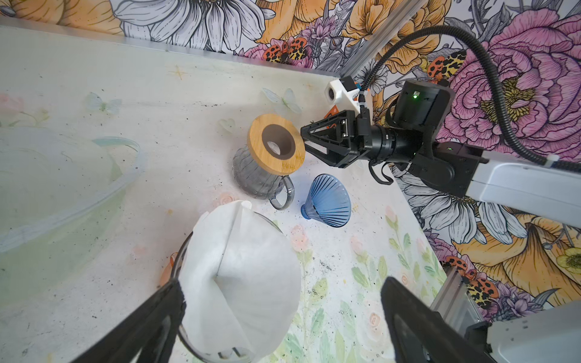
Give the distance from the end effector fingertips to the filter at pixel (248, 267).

Around 0.127 m, I'd say.

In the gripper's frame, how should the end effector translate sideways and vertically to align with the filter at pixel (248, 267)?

Move 0.034 m left and 0.086 m down.

